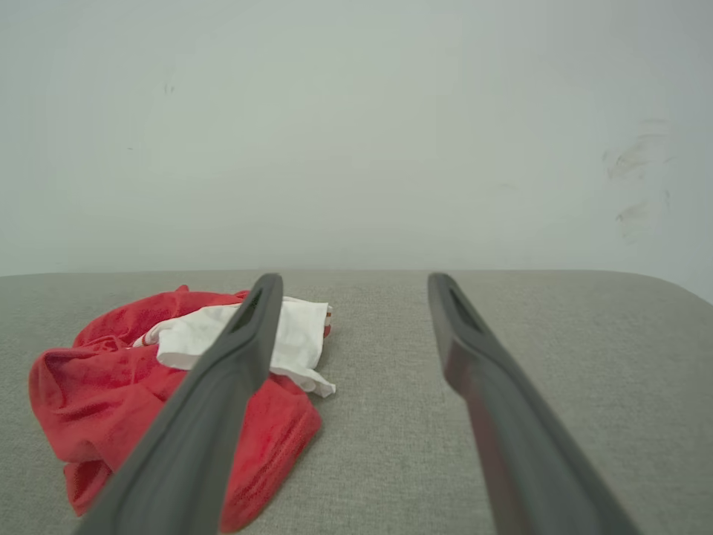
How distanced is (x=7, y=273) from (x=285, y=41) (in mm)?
836

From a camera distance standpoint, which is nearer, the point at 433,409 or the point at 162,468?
the point at 162,468

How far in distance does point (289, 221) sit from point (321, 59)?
0.27 meters

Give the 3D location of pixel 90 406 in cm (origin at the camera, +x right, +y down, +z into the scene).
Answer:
(-15.4, 8.0, 20.1)

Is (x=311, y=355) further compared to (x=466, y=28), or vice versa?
(x=466, y=28)

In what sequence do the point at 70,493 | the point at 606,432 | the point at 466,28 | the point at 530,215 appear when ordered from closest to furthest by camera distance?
the point at 70,493 < the point at 606,432 < the point at 466,28 < the point at 530,215

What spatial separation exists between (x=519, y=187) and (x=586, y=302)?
26.4 cm

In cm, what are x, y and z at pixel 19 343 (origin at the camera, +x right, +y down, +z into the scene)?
(-34.9, 7.9, 35.5)

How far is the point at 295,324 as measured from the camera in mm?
299

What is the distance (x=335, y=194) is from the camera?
2.064 feet

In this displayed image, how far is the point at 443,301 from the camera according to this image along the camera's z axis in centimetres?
9.3

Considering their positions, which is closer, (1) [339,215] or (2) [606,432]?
(2) [606,432]

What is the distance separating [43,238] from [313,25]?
711 millimetres

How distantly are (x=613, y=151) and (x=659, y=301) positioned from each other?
0.28m

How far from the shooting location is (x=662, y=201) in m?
0.58

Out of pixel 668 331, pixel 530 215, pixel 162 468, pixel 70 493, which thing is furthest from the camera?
pixel 530 215

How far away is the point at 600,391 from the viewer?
27.4cm

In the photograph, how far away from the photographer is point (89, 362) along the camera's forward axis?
0.22 meters

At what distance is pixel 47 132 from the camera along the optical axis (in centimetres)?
64.1

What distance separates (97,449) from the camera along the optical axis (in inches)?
7.02

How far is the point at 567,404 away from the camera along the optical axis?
263 mm

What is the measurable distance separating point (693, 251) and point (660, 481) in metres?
0.58

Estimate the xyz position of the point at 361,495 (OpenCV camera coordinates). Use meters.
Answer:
(0.003, 0.134, 0.210)
